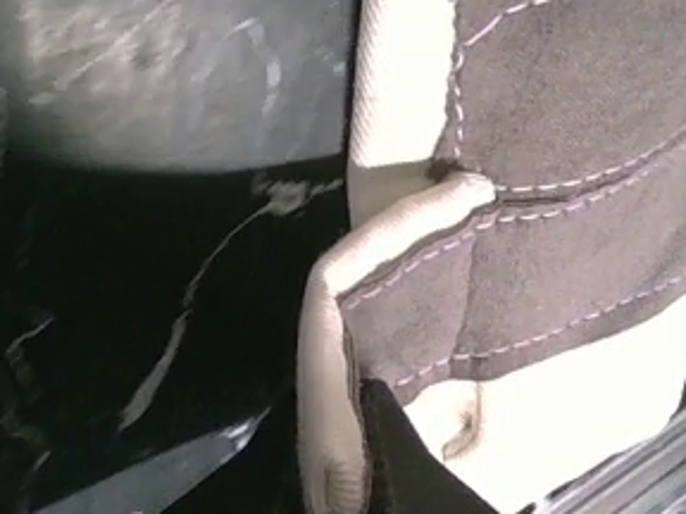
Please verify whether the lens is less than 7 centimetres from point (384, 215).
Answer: no
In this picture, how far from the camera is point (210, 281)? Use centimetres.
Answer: It's roughly 12.4 centimetres from the lens.
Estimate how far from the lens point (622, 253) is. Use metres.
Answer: Close to 0.182 metres.
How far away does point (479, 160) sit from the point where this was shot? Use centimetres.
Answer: Depth: 13.9 centimetres.
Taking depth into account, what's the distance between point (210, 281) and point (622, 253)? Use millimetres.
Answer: It comes to 93 millimetres.
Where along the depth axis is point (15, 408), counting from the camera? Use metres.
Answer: About 0.114 metres.
